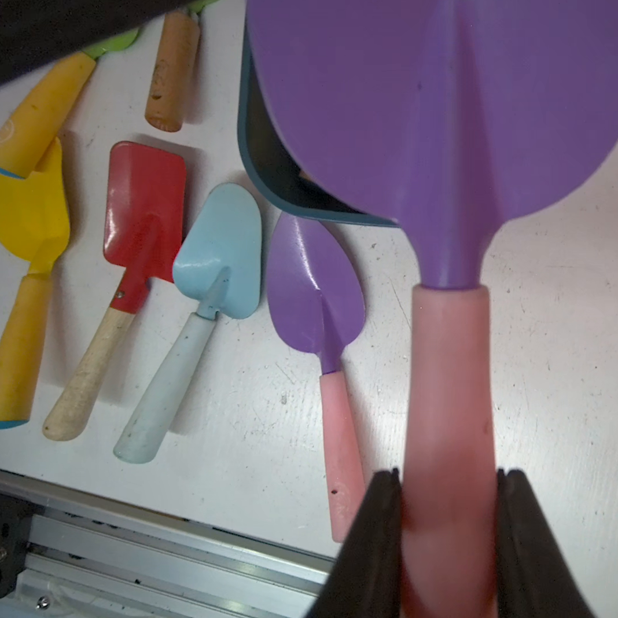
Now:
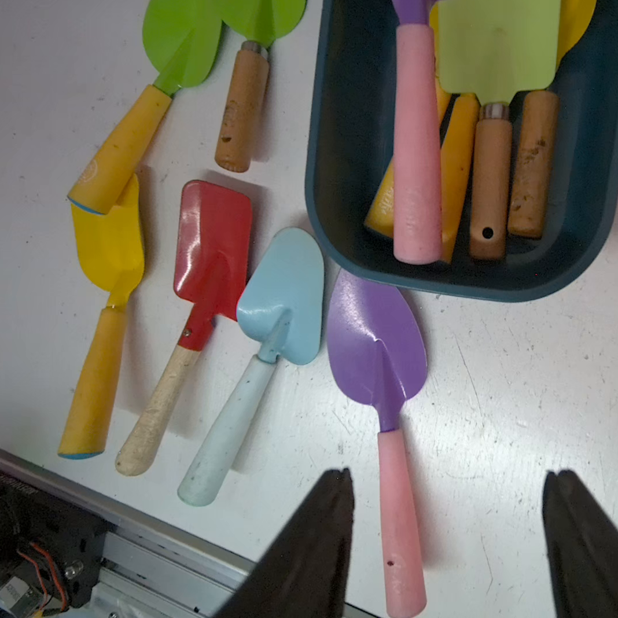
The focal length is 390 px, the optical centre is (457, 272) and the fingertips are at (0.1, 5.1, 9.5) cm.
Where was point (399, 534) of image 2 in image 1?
[342, 464]
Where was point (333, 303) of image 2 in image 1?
[272, 256]
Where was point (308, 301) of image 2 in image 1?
[246, 257]
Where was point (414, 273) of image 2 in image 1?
[351, 213]
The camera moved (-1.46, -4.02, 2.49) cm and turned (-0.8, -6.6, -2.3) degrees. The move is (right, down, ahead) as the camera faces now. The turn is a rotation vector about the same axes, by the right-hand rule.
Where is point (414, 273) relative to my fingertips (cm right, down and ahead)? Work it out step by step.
Same point in image 1: (351, 213)
Lens distortion: small
Without the rotation = (351, 213) rotated by (0.8, 6.6, 2.3) degrees = (400, 206)
Disparity in y = 206 - 273 = -67 px
Pixels from centre = 206 - 272 = -66 px
Depth = (focal length * move down - pixels from centre * move ahead) / disparity = (390 * (-4.02) - (-66) * 2.49) / (-67) = (-1567.8 - (-164.34)) / (-67) = -1403.46 / (-67) = 20.9 cm
Right of the camera = (x - centre x) * depth / focal length = (414 - 457) * 20.9 / 390 = -2.3 cm
Down from the camera = (y - centre y) * depth / focal length = (273 - 272) * 20.9 / 390 = 0.1 cm
From the fingertips = (right, down, depth) - fingertips = (-2.3, 0.1, 20.9) - (0.1, 5.1, 9.5) = (-2.4, -5.0, 11.4) cm
Between the fingers? no
